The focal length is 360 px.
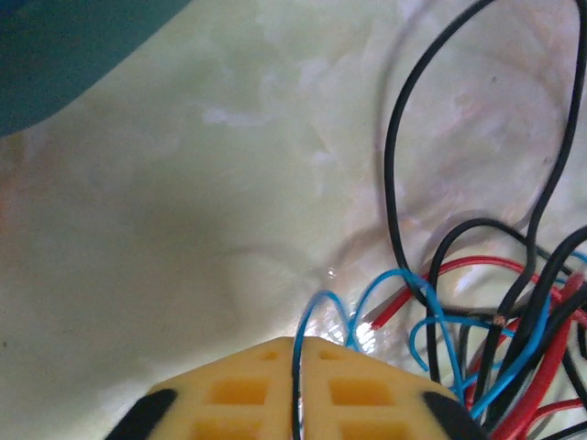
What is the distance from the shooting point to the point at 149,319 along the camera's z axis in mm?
104

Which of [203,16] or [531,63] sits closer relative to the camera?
[203,16]

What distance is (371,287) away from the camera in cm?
12.6

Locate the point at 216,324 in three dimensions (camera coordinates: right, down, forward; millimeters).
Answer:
(-24, 32, 110)

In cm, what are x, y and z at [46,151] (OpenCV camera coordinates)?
(-6.6, -1.8, 9.5)

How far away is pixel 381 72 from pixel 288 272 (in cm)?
7.5

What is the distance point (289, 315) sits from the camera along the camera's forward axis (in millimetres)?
118

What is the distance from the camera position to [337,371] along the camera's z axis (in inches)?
2.66

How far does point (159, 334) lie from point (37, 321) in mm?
32

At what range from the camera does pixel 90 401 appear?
101 mm

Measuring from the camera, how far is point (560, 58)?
0.15 metres

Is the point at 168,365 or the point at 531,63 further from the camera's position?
the point at 531,63

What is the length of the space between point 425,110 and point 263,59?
0.06 m

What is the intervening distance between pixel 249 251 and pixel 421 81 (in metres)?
0.09

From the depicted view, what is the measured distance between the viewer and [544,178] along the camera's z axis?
0.488 feet

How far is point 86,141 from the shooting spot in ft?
0.32

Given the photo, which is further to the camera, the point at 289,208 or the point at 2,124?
the point at 289,208

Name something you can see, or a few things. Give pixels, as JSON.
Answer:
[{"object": "blue cable", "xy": [396, 272]}]
